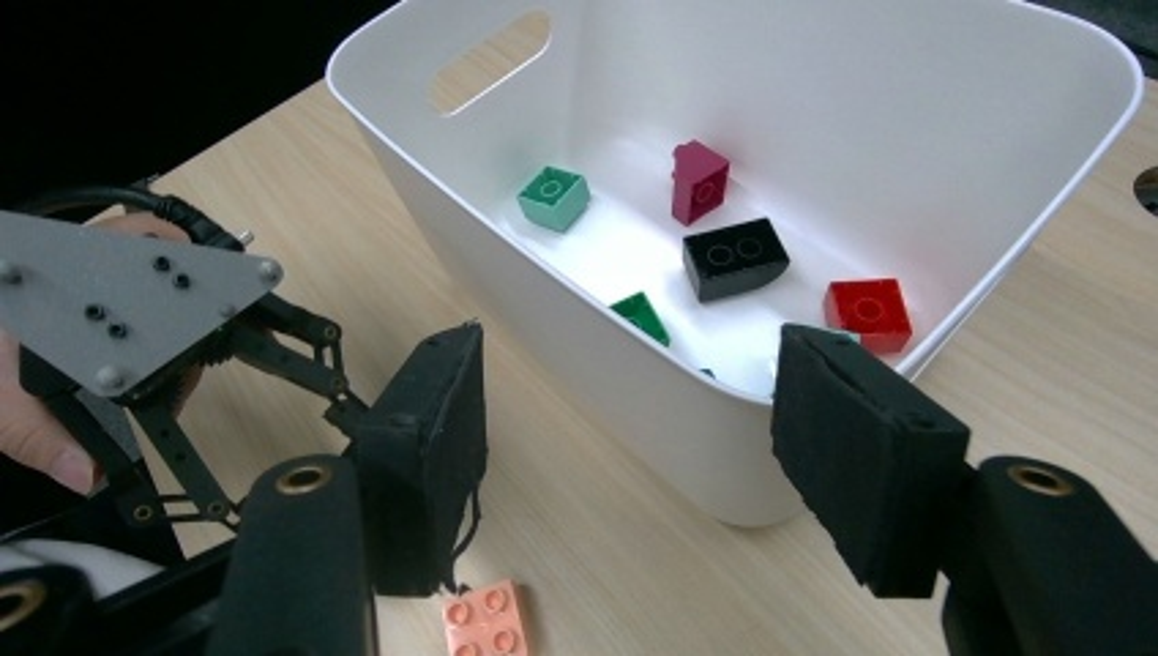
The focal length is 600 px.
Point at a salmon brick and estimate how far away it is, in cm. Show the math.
Position in the image: (487, 619)
Opposite edges: (443, 617), (523, 617)
Size in the image = 523 - 443 = 80 px
Physical size ≈ 3.4 cm
Depth = focal length × physical size / size in the image = 600 × 3.4 / 80 = 25.5 cm
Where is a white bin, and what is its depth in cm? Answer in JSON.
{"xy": [878, 42], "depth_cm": 24.5}
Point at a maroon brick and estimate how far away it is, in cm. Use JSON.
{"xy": [703, 179], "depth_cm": 33.3}
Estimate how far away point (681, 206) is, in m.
0.349
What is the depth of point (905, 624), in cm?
23.6
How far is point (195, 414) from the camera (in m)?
0.346
